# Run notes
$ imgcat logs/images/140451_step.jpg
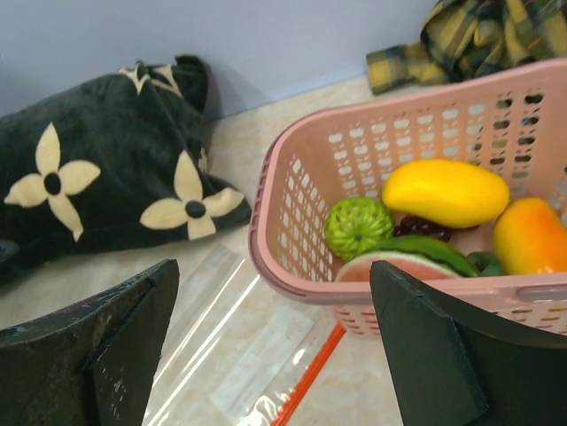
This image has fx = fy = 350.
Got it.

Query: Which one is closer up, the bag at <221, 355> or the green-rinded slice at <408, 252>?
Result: the green-rinded slice
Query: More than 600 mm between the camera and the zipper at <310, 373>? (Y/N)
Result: N
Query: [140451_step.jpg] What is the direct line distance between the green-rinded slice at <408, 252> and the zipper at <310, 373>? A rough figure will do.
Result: roughly 180 mm
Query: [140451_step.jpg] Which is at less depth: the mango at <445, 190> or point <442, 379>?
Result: point <442, 379>
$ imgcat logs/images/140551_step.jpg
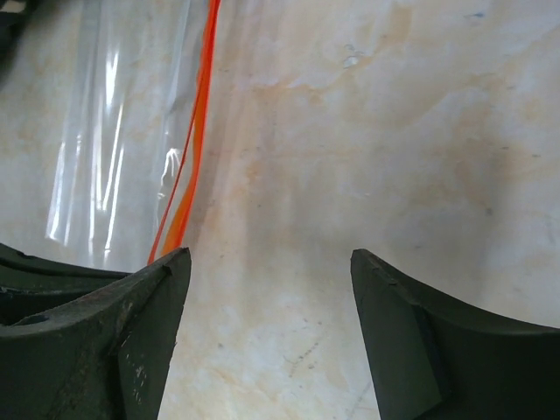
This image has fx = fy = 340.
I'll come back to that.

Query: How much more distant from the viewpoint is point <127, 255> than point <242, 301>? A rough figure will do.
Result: roughly 78 mm
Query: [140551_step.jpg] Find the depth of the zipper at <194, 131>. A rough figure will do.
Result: roughly 250 mm
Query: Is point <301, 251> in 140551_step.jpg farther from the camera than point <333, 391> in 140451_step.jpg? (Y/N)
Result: N
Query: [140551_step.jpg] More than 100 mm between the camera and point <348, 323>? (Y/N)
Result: Y
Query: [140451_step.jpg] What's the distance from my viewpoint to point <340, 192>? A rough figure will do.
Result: roughly 410 mm
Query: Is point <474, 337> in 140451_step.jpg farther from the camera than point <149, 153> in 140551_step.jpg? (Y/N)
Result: N
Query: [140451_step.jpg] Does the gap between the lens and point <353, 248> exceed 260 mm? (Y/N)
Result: Y
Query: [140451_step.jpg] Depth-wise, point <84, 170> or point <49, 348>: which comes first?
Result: point <49, 348>
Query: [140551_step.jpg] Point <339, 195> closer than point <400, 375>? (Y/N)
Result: N
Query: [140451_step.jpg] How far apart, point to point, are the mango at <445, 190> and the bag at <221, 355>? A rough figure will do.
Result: roughly 315 mm
